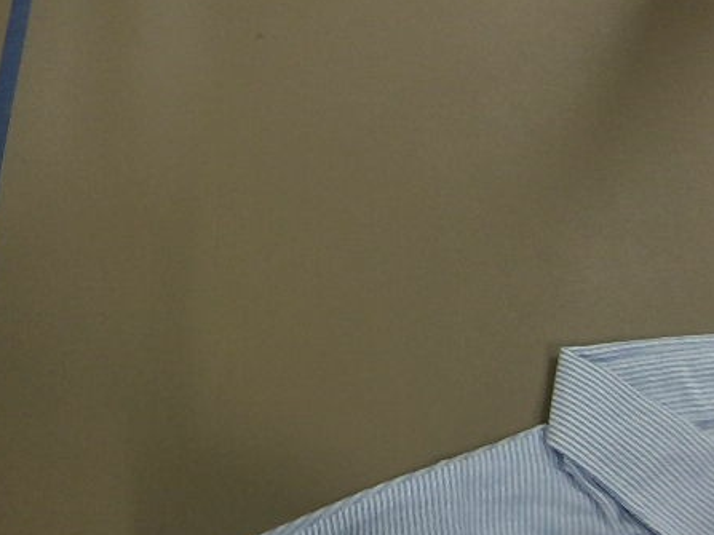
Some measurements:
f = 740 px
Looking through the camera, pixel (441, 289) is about 32.9 cm away.
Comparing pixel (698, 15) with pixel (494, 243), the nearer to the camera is pixel (494, 243).
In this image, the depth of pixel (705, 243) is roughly 35.2 cm.
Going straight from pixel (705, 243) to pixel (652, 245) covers 2.5 cm.
